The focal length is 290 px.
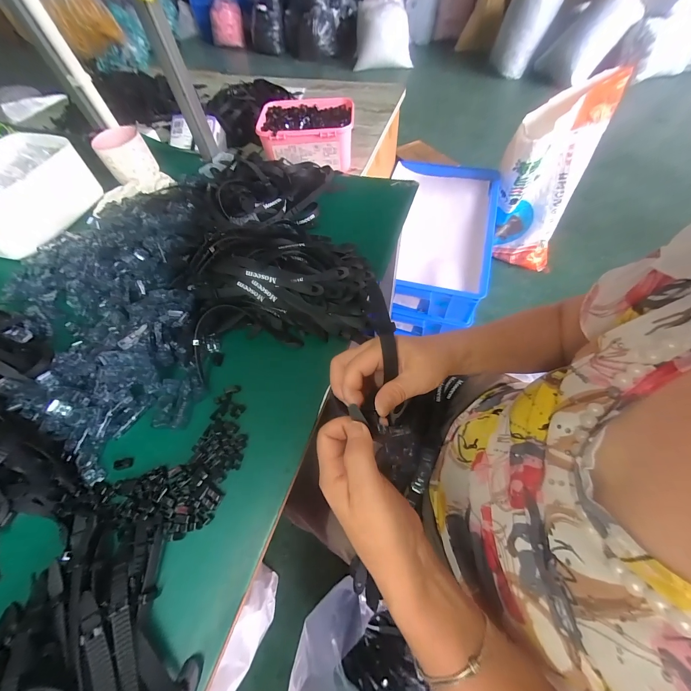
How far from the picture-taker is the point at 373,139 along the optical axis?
0.803 metres

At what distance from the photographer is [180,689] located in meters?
0.233

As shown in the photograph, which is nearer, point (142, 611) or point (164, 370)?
point (142, 611)

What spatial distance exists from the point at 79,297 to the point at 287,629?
3.178 ft

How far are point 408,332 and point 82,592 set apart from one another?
1.005 meters

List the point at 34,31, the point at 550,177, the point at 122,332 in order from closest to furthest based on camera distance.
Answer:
the point at 122,332, the point at 34,31, the point at 550,177

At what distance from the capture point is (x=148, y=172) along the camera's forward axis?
2.007ft

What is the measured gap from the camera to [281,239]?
45.1 cm

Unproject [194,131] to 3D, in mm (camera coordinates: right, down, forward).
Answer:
(-335, -477, 649)

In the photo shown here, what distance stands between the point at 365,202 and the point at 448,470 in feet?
1.549

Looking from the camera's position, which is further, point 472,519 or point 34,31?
point 34,31

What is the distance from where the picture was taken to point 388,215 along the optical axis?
0.524 metres

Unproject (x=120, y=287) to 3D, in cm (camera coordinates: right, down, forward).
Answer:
(-34.0, -8.8, 44.3)

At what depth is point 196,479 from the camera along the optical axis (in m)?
0.309

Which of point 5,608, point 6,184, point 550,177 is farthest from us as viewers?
point 550,177

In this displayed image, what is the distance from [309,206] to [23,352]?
473 millimetres

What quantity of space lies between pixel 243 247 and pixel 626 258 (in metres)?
1.851

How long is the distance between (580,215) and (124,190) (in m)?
1.974

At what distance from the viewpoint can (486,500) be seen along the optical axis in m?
0.301

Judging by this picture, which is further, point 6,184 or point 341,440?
point 6,184

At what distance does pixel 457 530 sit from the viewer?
13.31 inches

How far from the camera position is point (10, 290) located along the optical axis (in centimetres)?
46.2

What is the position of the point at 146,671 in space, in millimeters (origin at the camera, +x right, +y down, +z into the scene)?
(-159, 261, 234)
